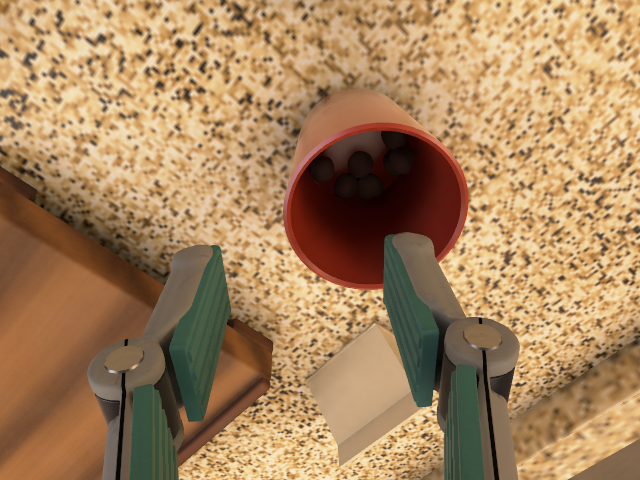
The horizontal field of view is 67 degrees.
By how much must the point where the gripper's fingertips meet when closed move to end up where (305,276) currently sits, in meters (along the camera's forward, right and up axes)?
(0.132, -0.004, -0.004)

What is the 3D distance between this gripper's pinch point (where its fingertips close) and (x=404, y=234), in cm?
3.4

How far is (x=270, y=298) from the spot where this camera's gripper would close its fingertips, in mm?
142

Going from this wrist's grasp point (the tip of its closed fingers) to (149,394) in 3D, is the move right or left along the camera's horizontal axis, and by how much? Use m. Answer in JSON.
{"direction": "left", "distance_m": 0.029}

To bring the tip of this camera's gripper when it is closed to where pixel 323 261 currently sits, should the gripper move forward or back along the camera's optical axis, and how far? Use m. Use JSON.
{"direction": "forward", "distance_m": 0.046}

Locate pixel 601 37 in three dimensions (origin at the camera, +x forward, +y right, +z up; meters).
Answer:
(0.211, 0.124, 0.089)

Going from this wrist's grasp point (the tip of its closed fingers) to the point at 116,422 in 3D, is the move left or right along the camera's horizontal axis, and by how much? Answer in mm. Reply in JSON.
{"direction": "left", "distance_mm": 36}

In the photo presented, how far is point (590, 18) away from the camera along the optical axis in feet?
0.678

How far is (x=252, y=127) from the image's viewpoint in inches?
8.85

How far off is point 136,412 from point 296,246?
0.298 feet

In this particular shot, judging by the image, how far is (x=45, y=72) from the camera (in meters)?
0.210

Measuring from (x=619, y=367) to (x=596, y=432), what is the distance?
43mm

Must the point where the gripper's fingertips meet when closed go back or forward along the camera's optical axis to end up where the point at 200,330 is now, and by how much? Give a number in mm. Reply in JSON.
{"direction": "back", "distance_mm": 22}

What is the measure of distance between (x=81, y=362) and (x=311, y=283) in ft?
0.419

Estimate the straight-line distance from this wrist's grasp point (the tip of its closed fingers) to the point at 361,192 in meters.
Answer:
0.099

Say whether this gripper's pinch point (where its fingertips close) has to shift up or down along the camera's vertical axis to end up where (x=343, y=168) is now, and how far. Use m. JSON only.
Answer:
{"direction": "up", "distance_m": 0.051}

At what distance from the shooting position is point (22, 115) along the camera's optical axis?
21.8cm

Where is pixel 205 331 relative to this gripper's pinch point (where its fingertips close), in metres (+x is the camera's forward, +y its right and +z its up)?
(-0.017, -0.024, -0.006)

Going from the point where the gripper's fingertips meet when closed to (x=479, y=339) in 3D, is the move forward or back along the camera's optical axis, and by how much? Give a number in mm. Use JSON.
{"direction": "back", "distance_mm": 37}

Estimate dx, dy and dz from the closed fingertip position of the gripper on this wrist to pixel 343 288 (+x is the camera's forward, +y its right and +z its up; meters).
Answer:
(0.137, 0.017, -0.011)
